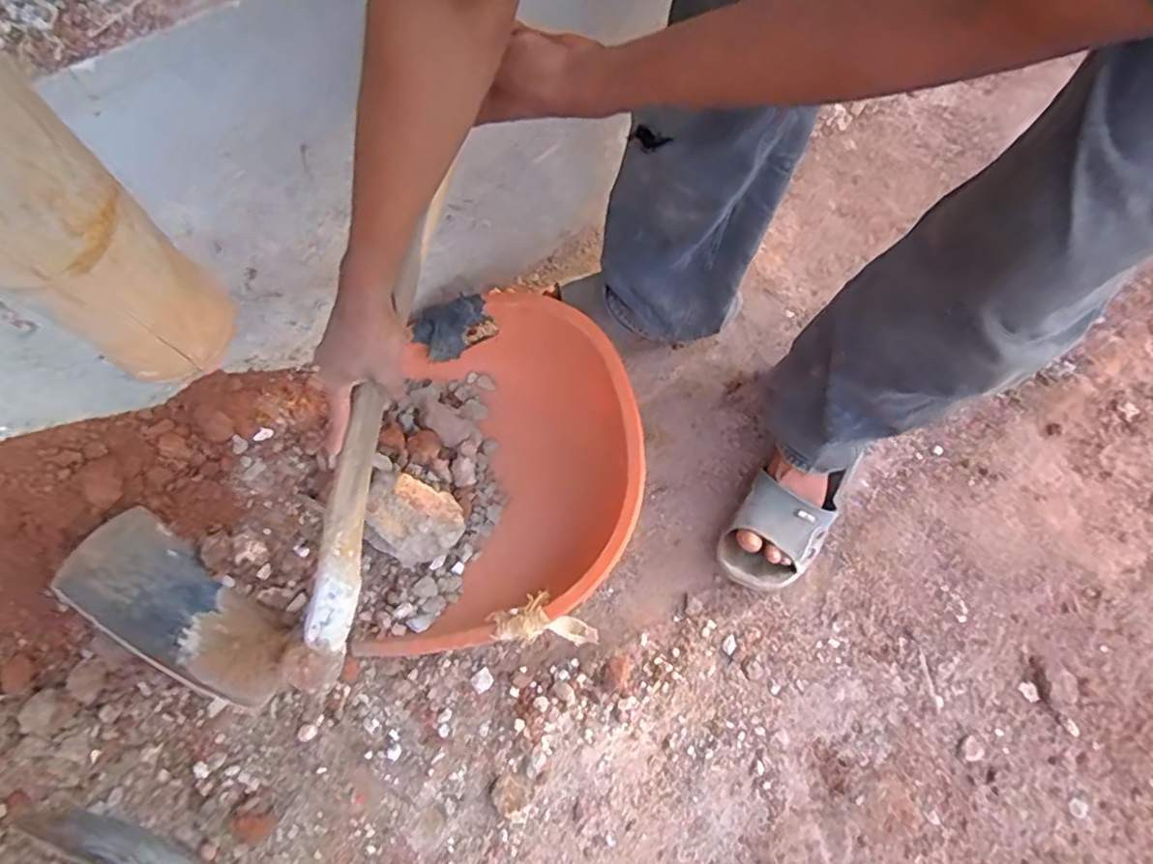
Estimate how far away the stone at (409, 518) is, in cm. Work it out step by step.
Opposite edges: (365, 518), (464, 518)
Physical span ≈ 12.0 cm
Span in the image = 464 − 365 = 99 px
Focal length ≈ 660 px
Distance from the camera = focal length × physical span / span in the image = 660 × 12.0 / 99 = 80.0 cm
